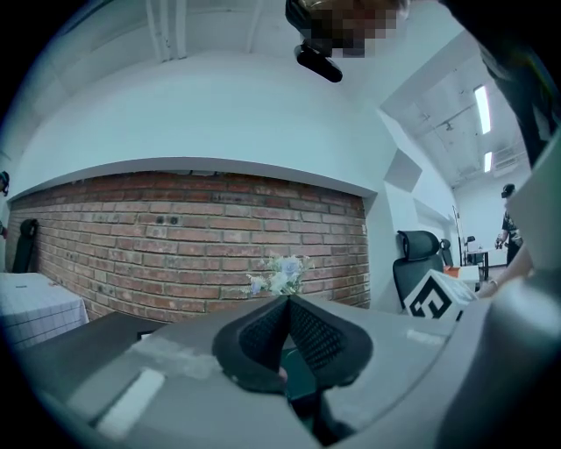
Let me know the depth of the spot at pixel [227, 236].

Approx. 0.512 m

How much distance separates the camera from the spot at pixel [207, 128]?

Approx. 0.421 m

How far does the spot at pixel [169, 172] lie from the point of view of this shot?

Approx. 0.465 m

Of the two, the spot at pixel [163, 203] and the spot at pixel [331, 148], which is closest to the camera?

The spot at pixel [163, 203]

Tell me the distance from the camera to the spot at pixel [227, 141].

Approx. 0.439 m

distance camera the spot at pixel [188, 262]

Approx. 0.446 m

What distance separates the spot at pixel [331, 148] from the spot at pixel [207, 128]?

Approx. 0.593 m

